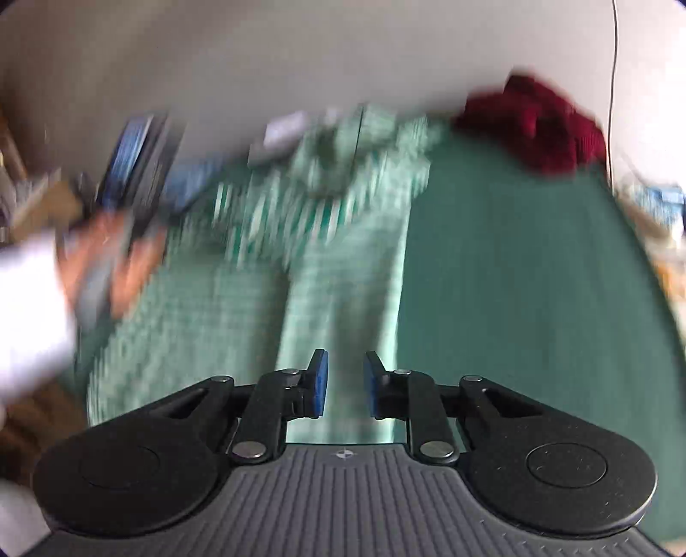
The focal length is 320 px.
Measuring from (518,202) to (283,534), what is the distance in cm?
43.6

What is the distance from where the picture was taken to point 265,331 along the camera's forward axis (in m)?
0.304

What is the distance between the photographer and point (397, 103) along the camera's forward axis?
57.0 cm

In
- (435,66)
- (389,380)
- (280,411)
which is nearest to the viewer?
(280,411)

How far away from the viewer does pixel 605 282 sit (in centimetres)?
24.7

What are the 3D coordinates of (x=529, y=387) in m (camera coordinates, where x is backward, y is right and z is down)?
(-0.205, 0.136, 0.070)

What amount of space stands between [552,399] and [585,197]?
1.054 feet

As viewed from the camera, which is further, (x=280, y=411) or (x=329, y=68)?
(x=329, y=68)

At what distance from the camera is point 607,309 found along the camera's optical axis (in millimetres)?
227

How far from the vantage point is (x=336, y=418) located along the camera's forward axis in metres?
0.227

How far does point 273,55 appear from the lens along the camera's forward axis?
0.545 m

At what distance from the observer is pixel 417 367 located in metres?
0.245

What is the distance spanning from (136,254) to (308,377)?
24.1cm

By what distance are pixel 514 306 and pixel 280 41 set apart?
0.680 m

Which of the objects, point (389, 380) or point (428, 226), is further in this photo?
point (428, 226)

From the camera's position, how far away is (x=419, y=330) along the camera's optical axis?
270 mm

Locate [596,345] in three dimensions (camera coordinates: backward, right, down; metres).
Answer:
(-0.208, 0.209, 0.043)

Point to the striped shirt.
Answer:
(335, 256)
